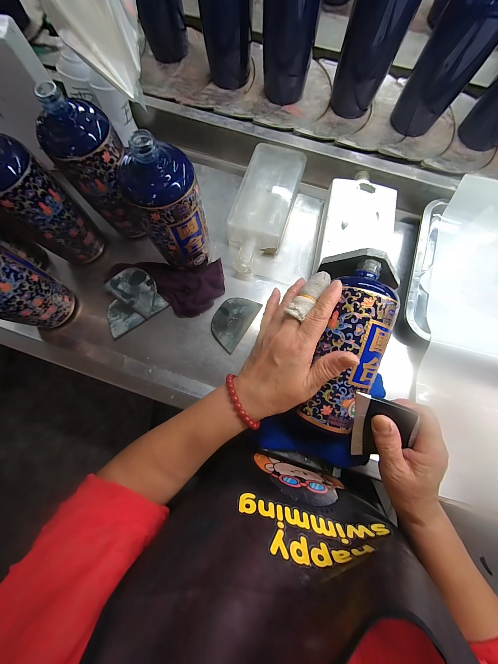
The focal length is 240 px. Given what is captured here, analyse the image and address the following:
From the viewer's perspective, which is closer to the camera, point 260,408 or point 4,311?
point 260,408

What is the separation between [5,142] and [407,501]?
22.16 inches

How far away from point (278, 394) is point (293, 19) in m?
0.53

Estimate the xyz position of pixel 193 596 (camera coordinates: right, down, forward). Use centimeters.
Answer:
(-3.8, 18.0, 16.3)

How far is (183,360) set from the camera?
370mm

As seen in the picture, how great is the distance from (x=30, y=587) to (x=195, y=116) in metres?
0.62

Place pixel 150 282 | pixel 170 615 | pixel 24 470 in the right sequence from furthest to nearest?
pixel 24 470 → pixel 150 282 → pixel 170 615

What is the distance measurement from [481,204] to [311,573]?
562mm

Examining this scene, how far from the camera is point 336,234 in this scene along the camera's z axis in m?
0.37

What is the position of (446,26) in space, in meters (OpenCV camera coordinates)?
(0.264, -0.408, 0.321)

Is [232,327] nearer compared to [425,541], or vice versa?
[425,541]

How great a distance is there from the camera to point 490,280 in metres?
0.39

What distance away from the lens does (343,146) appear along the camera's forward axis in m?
0.42

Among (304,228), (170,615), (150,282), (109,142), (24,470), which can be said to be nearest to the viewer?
(170,615)

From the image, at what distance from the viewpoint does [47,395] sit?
0.93 metres

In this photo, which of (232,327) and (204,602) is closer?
(204,602)

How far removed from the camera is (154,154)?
0.24m

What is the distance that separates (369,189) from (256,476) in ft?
1.49

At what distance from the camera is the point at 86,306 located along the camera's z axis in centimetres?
40.7

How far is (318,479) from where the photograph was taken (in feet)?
1.00

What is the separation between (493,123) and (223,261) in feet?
1.63

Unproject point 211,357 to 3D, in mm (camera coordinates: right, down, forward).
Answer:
(-57, 39, 371)

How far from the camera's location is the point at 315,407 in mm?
249
